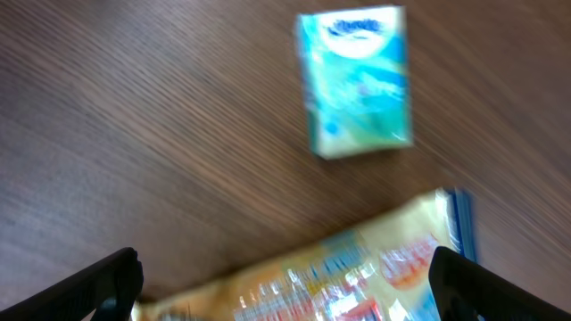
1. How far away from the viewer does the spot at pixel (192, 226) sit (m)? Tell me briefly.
Somewhere near 0.179m.
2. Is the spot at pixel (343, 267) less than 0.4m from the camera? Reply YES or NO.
YES
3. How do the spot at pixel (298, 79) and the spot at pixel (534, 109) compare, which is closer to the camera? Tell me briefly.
The spot at pixel (298, 79), by the look of it.
